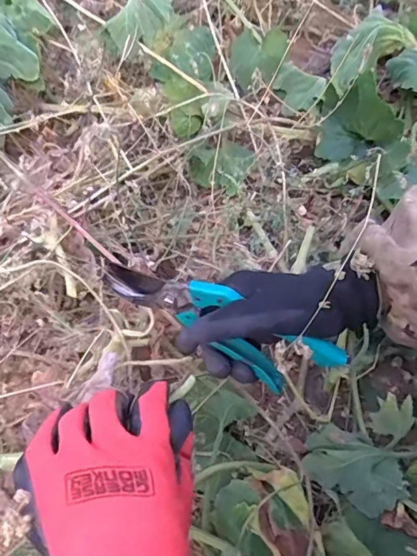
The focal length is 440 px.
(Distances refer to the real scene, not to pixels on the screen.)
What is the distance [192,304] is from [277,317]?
0.072 metres

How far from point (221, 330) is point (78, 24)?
60.1 centimetres

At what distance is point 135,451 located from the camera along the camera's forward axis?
25.0 centimetres

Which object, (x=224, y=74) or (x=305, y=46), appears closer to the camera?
(x=224, y=74)

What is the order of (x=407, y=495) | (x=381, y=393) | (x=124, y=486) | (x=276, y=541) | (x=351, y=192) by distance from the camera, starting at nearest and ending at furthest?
(x=124, y=486) → (x=276, y=541) → (x=407, y=495) → (x=381, y=393) → (x=351, y=192)

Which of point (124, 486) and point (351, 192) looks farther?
point (351, 192)

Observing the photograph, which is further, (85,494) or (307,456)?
(307,456)

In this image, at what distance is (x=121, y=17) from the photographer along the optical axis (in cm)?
62.7

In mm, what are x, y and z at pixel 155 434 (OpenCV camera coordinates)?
(-31, 92, 262)

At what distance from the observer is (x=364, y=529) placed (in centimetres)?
52.5

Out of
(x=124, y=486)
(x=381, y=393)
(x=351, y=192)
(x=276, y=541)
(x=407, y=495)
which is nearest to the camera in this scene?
(x=124, y=486)

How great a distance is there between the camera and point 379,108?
57.9 cm

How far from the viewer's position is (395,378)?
1.978 feet

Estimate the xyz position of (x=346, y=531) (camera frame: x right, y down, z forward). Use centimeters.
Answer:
(14.8, 27.3, 47.8)

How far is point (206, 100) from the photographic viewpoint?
2.139ft

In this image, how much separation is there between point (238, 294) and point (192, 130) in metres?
0.405

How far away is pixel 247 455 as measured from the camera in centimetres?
56.6

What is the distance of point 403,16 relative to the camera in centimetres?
73.6

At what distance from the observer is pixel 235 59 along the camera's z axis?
29.31 inches

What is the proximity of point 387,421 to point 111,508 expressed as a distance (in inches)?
15.24

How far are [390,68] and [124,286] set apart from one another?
2.004ft

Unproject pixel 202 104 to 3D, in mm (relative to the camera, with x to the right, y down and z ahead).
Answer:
(-10, -258, 659)

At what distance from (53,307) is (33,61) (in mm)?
322
